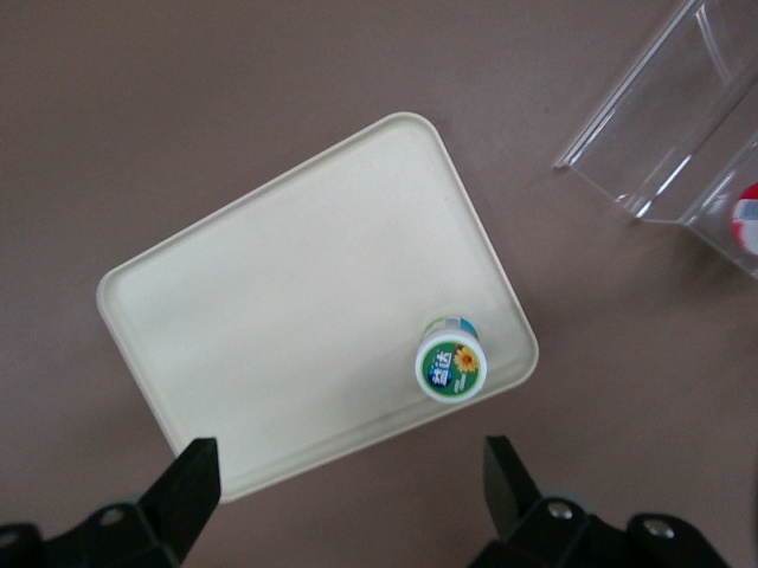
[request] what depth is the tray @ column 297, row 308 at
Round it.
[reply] The depth of the tray @ column 297, row 308 is 43 centimetres.
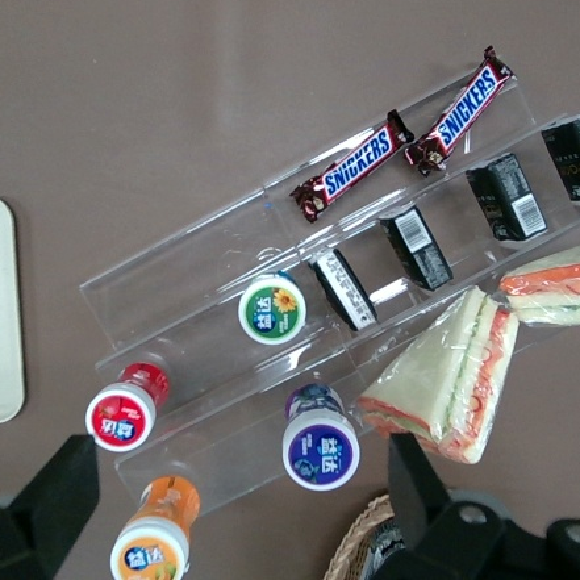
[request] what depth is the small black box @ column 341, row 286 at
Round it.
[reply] The depth of the small black box @ column 341, row 286 is 43 centimetres.
